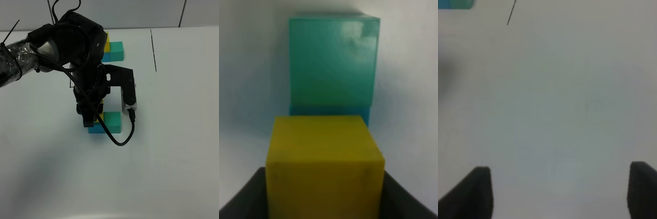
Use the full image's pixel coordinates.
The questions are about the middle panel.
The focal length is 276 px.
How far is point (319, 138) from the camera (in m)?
0.115
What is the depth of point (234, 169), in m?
0.205
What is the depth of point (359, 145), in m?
0.109
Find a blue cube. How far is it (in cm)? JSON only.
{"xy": [328, 111], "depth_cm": 14.8}
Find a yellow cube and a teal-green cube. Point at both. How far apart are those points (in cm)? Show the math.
Yellow cube: at (323, 166), depth ~ 10.0 cm
Teal-green cube: at (333, 61), depth ~ 13.8 cm
Offset in the image plane ~ 4.5 cm
Depth offset = 13.8 - 10.0 = 3.8 cm
Total distance = sqrt(offset in the image plane**2 + depth offset**2) = sqrt(4.5**2 + 3.8**2) = 5.9 cm
